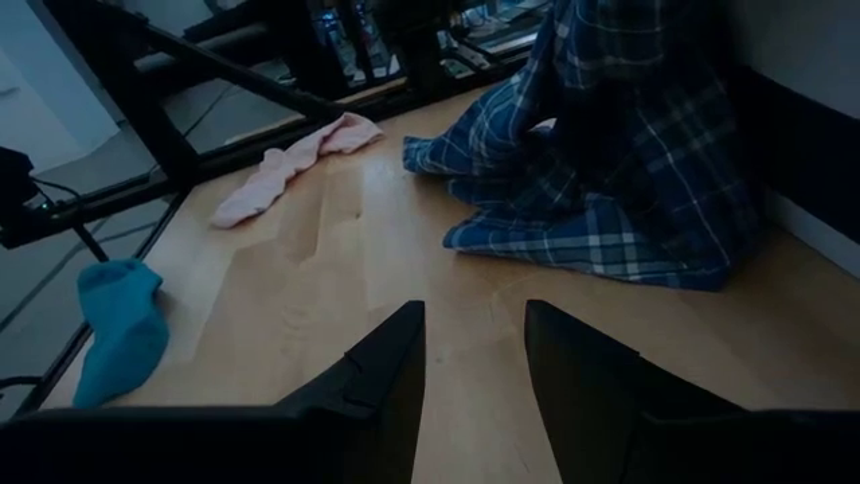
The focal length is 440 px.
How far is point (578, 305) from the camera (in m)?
0.247
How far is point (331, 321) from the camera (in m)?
0.295
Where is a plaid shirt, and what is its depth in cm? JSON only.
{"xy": [608, 194], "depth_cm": 28.1}
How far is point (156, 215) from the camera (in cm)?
58.5
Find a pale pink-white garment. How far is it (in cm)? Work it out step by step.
Position in the image: (354, 132)
Endpoints: (215, 212), (364, 118)
Size in pixels = √((364 − 215)² + (212 − 118)²) = 176 px
True size ≈ 21.1 cm
Distance from the camera = focal length × true size / size in pixels = 440 × 21.1 / 176 = 52.8 cm
